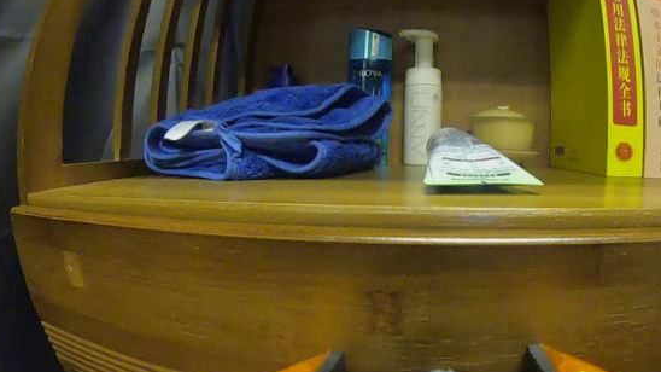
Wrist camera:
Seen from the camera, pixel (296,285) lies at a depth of 15.1 cm.
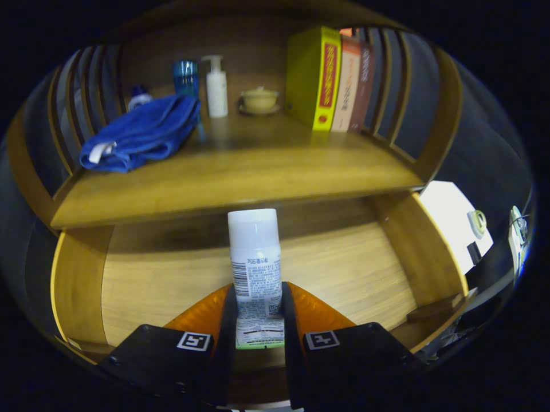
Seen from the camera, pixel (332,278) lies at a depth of 28.6 cm.
